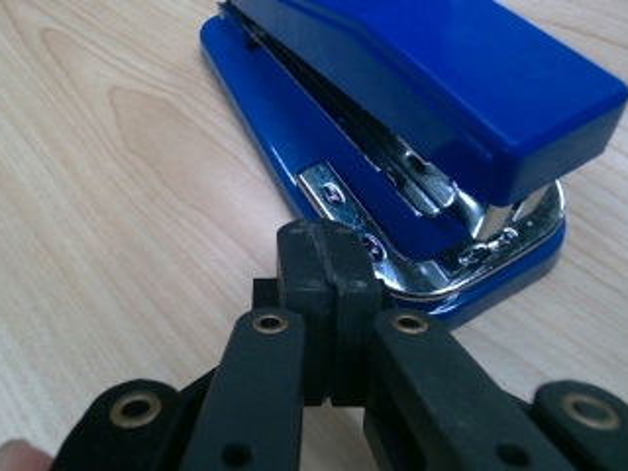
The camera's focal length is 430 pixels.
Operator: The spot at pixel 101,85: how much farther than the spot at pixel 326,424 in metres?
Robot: Roughly 0.073 m.
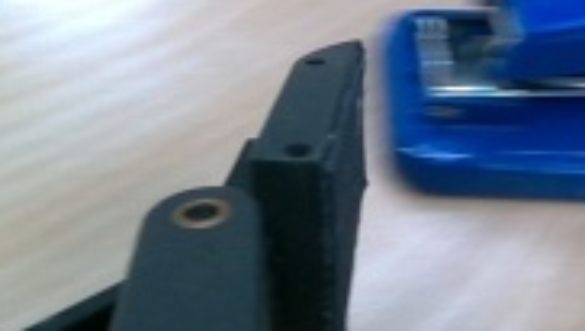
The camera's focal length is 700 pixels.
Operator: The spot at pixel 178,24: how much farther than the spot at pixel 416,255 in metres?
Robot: Roughly 0.038 m.
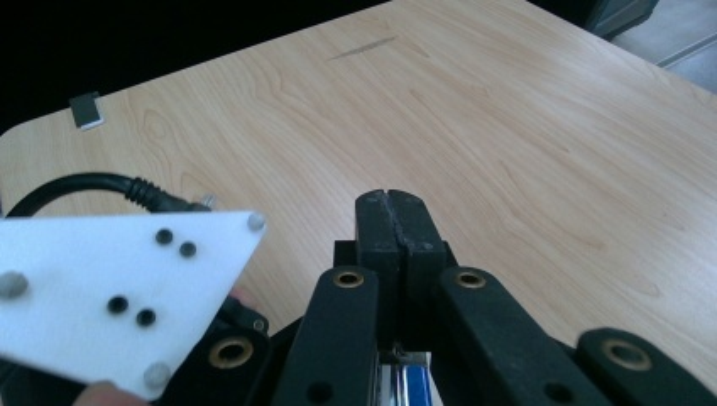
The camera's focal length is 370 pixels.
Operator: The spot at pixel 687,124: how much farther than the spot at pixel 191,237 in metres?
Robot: Roughly 0.226 m.
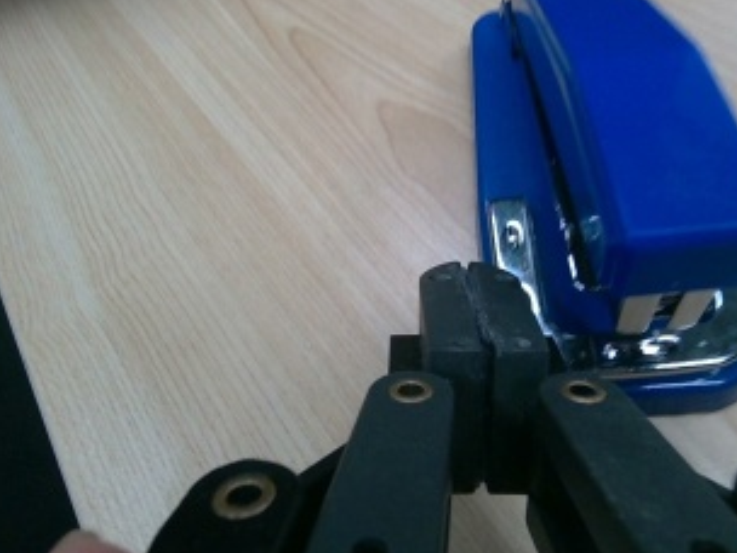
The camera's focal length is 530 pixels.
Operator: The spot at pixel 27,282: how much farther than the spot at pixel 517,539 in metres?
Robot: Roughly 0.065 m.
